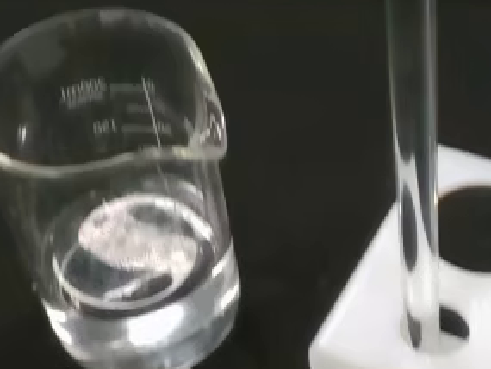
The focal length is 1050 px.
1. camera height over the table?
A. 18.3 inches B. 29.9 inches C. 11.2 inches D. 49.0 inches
C.
